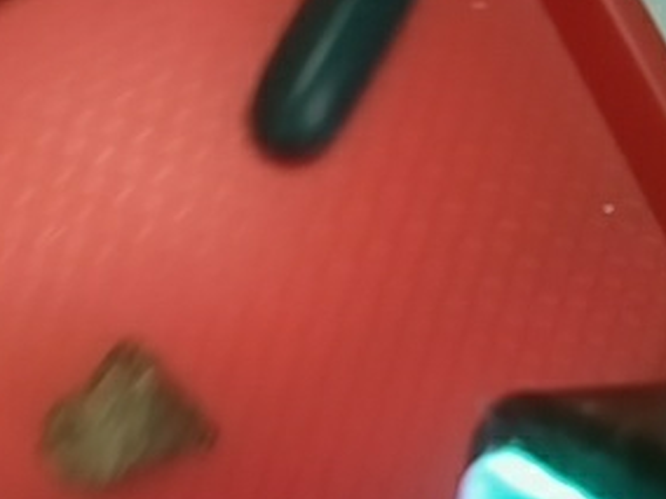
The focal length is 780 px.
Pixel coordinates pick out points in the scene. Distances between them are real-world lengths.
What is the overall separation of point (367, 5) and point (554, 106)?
67 mm

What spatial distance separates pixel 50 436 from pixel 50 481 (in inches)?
0.63

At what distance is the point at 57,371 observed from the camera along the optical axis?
0.210 m

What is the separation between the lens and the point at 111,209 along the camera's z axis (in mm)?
216

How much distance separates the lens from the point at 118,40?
22.0 centimetres

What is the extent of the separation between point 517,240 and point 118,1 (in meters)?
0.138

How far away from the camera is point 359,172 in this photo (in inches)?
9.14

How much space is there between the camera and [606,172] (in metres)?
0.247

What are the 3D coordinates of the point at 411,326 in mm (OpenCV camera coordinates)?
(23, 22, 232)

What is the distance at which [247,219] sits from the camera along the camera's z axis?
0.224 meters

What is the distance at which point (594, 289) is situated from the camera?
0.244 m

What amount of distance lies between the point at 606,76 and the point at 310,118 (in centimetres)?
9.1

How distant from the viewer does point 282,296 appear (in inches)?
8.86

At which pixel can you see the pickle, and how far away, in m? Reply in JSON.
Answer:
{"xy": [338, 33], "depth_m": 0.217}

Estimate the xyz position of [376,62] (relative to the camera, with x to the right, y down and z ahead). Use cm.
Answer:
(1.3, -5.4, 22.6)
